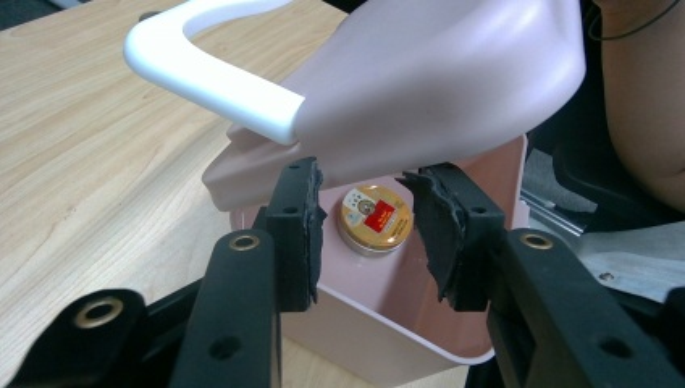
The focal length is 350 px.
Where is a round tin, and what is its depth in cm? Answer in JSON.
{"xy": [374, 214], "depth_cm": 33.5}
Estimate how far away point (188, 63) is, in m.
0.146
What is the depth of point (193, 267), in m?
0.292
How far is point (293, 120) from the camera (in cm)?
13.5
